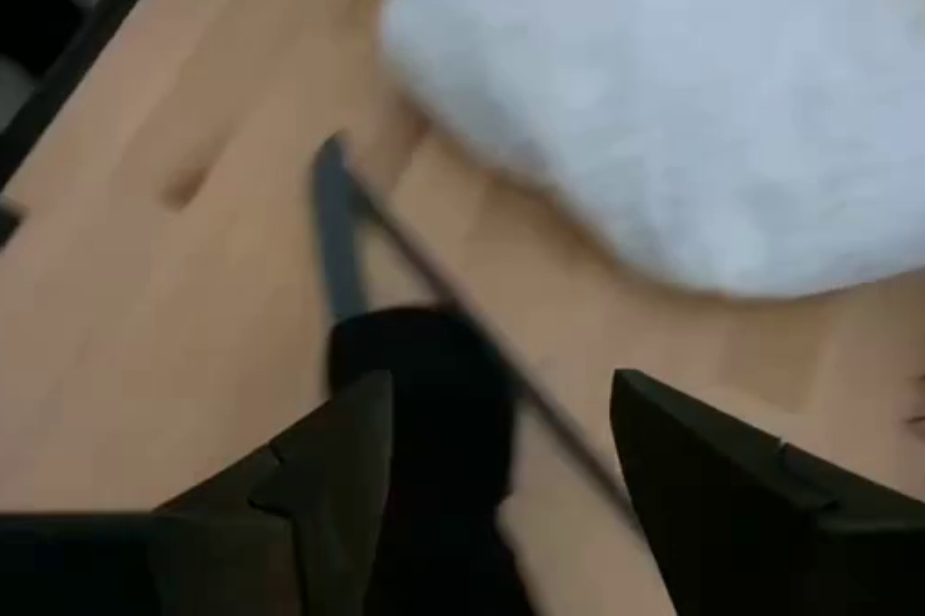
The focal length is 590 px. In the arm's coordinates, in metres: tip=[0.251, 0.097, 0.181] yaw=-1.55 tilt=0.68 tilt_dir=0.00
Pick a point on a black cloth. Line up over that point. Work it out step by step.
Black cloth: at (439, 415)
Spot straight below the gripper: (458, 448)
Offset right in the picture ≈ -0.009 m
Offset up in the picture ≈ 0.015 m
Picture right, in the arm's axes = (cos(yaw), sin(yaw)) = (cos(-1.55), sin(-1.55)) = (0.021, -1.000)
Picture up, in the arm's axes = (-sin(yaw), cos(yaw)) = (1.000, 0.021)
Move = offset right × picture right + offset up × picture up = -0.009 × (0.021, -1.000) + 0.015 × (1.000, 0.021) = (0.015, 0.009) m
New position = tip + move = (0.251, 0.097) + (0.015, 0.009) = (0.266, 0.106) m
Distance to move = √(0.015² + 0.009²) = 0.017 m
Already lined up (within 0.02 m)? 0.017 < 0.02, so yes
